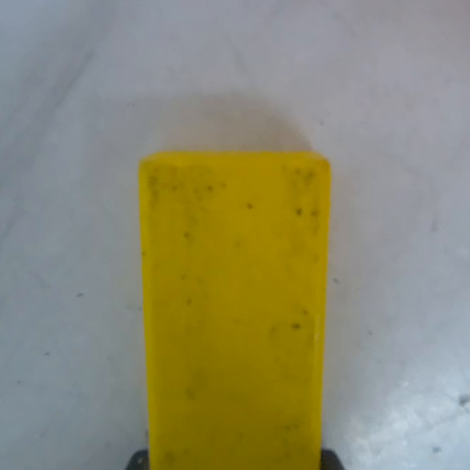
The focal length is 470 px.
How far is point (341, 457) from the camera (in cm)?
9.6
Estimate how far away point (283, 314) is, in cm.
7.5
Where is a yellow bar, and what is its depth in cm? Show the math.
Pixel: (233, 214)
Edge pixels: (147, 388), (320, 388)
Size in pixels = 320 − 147 = 173 px
Physical size ≈ 2.8 cm
Depth = focal length × physical size / size in pixels = 470 × 2.8 / 173 = 7.6 cm
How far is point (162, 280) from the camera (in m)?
0.075
